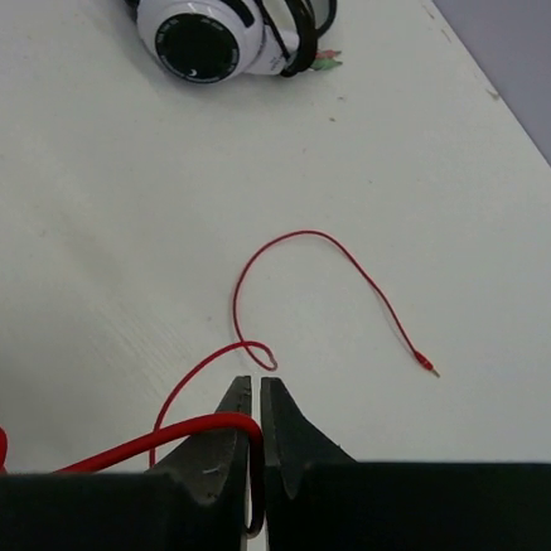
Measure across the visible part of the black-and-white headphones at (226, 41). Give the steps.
Physical size ≈ 14.5 cm
Edge pixels: (144, 41), (318, 41)
Size in the image = 318 − 144 = 174 px
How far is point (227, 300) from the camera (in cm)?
41.6
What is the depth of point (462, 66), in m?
0.542
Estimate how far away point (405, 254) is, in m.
0.481
